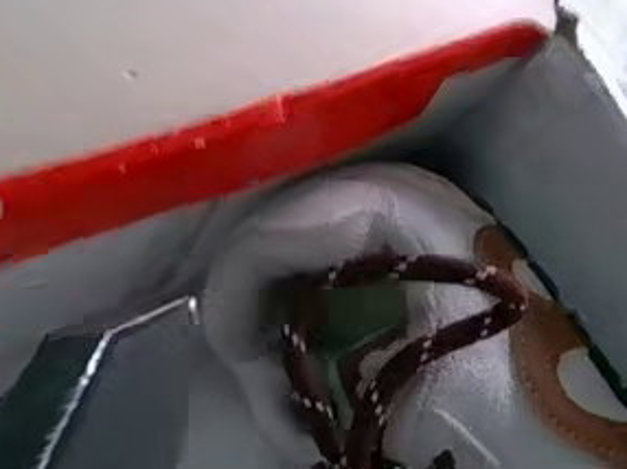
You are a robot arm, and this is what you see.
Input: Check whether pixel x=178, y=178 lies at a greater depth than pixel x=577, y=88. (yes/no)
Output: no
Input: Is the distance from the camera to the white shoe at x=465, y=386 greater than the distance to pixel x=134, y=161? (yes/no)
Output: yes
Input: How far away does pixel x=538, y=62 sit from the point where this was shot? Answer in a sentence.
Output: I'd say 159 mm.
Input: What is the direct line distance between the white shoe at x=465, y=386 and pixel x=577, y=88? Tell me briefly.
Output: approx 58 mm
